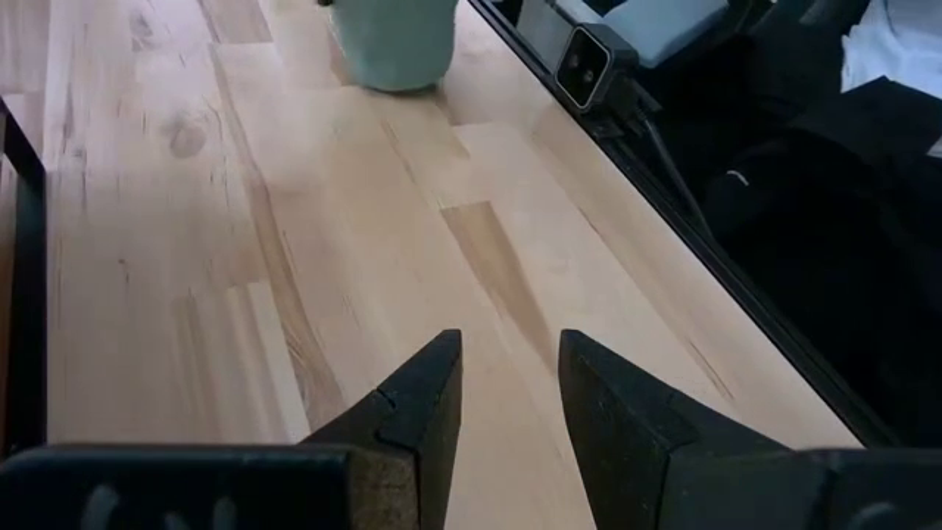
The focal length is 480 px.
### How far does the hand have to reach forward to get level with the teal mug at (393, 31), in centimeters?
21.4 centimeters

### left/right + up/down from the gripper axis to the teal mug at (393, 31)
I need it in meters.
0.058 meters to the left, 0.092 meters up

